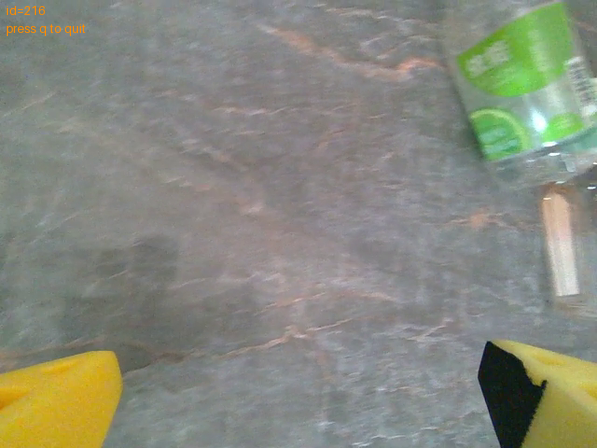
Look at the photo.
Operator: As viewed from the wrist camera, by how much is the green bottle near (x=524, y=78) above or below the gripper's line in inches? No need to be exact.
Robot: Around 2 inches up, I think.
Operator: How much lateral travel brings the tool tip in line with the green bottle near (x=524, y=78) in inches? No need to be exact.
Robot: My estimate is 5 inches right.
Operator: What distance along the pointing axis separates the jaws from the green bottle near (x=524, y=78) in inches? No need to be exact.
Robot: Roughly 6 inches ahead of the tips.
